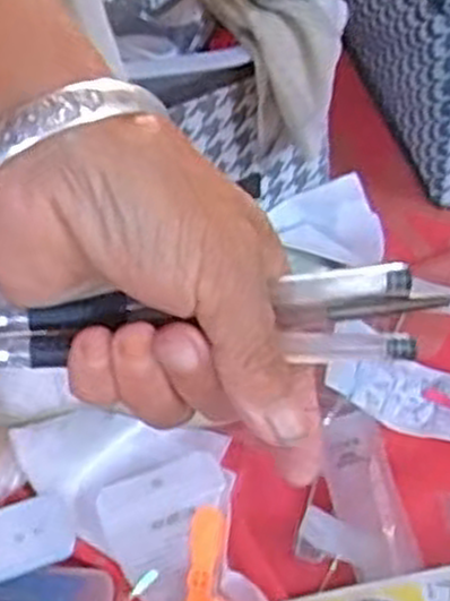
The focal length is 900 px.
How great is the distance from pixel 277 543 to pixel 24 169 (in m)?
0.38

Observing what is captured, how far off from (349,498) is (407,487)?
0.138 ft

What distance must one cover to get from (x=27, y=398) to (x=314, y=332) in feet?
1.14

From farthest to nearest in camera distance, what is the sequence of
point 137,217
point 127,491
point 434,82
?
point 434,82 > point 127,491 > point 137,217

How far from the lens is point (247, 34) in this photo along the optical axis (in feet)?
1.72

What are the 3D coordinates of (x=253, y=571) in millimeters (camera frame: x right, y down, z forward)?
(18, 166, 552)

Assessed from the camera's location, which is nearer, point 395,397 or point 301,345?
point 301,345

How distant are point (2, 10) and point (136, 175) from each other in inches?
2.05

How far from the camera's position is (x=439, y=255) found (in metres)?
0.68

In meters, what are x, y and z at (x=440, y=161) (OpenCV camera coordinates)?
(0.167, -0.108, 0.690)

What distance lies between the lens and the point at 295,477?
0.27 meters

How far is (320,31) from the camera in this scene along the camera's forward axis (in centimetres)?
52.5

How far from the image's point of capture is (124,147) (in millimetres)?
226

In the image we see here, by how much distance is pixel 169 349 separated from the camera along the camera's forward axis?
9.43 inches

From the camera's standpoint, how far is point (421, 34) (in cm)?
63.4

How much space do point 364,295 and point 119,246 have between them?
0.08m

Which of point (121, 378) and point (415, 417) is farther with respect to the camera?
point (415, 417)

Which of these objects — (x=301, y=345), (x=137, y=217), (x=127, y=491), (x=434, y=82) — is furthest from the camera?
(x=434, y=82)

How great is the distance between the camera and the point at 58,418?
2.012 ft

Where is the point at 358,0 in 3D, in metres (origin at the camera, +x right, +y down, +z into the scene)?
(0.113, -0.253, 0.754)

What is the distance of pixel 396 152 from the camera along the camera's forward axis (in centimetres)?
74.2

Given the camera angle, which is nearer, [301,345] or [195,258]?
[195,258]

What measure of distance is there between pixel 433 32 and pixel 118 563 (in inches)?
15.96
